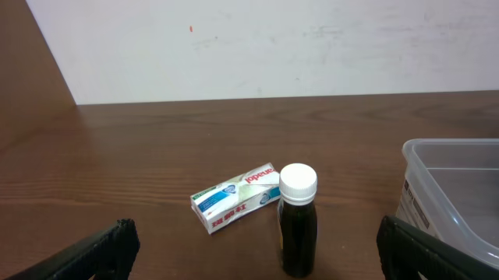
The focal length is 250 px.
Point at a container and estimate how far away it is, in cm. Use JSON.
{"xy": [463, 199], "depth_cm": 28.3}
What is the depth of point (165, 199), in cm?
34.9
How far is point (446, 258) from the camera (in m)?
0.063
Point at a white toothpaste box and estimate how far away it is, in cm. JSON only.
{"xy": [226, 201], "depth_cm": 29.0}
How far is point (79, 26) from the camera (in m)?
0.579
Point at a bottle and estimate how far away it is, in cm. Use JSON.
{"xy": [297, 216], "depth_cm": 20.2}
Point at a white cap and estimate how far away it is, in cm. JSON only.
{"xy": [299, 176], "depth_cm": 19.8}
